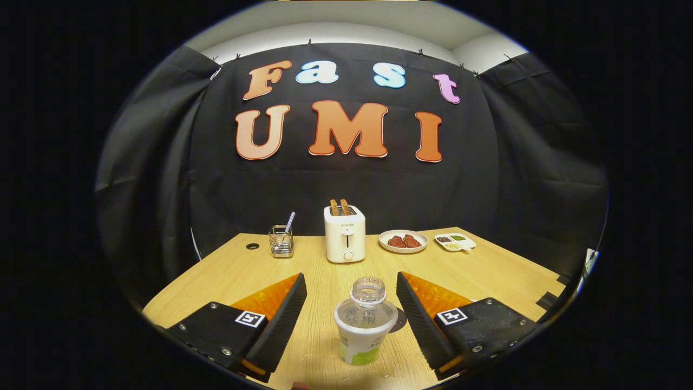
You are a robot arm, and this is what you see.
- Checking: how far is the spot at <343, 167> from my camera right now (cm)? Answer in a sentence.
- The distance between the lens and the spot at <343, 167> is 73.5 centimeters.
- Guess how far the uncapped bottle at <364, 319> is from the lens. Report lengths in cm. Answer in a sentence.
- The distance from the camera to the uncapped bottle at <364, 319> is 12.3 centimeters.
- In terms of distance from the camera, does the black cloth wall at <346, 189> exceed the toaster at <345, 234>?
- yep
- Is the spot at <264, 196> less than 200 centimeters from the camera?
- yep
